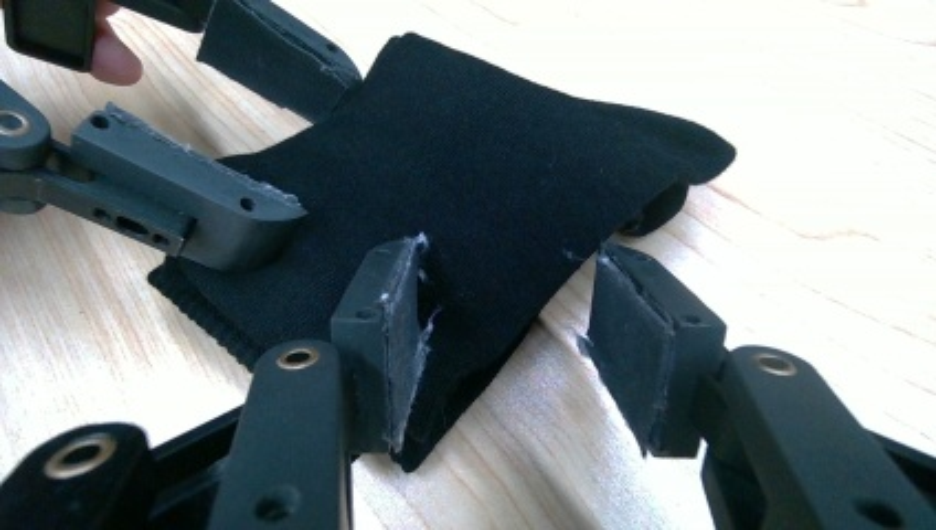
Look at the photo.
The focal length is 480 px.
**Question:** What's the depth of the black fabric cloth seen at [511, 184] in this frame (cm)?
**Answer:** 11.2 cm

